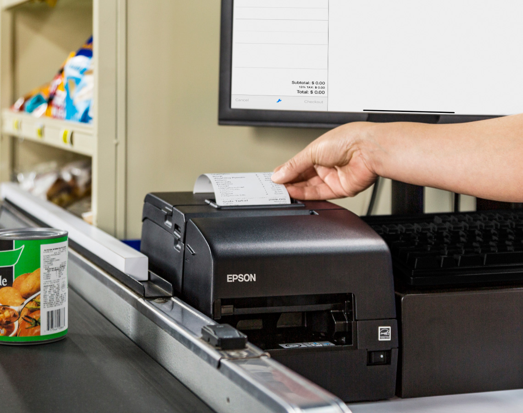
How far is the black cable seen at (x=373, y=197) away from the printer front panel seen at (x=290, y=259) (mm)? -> 395
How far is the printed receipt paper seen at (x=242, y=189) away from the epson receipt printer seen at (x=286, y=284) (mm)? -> 141
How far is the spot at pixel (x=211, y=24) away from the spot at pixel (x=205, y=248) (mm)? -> 428
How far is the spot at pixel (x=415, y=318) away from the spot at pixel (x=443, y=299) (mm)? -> 31
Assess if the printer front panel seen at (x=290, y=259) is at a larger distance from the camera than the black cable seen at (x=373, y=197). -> no
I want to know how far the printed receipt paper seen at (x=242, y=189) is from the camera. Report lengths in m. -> 0.927
